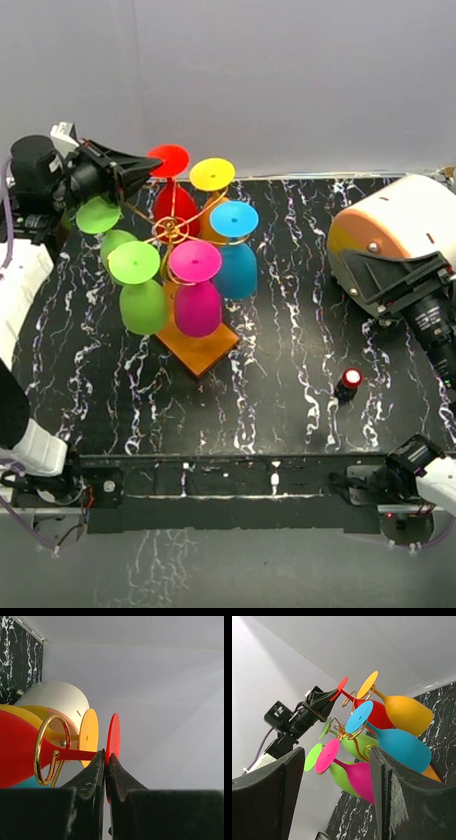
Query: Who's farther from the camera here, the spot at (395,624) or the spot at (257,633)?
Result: the spot at (257,633)
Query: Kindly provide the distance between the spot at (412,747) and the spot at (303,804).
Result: 26.7 in
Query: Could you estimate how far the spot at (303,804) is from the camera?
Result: 33.6 in
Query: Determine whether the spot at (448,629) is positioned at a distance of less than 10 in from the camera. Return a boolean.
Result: false
